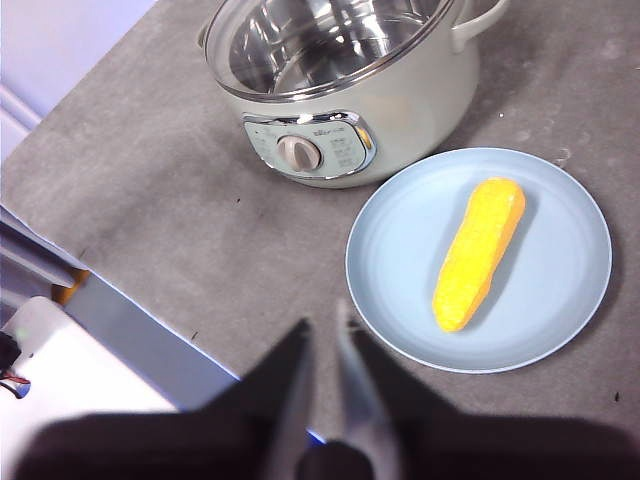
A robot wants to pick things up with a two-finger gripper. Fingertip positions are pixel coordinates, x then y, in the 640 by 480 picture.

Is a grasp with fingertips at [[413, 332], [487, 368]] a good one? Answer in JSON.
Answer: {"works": false, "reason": "slips"}

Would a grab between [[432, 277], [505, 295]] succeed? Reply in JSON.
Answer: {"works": true}

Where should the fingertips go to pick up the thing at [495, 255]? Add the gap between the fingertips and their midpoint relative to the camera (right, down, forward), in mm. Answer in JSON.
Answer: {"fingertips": [[442, 252], [513, 274]], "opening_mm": 58, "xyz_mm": [120, 20, 366]}

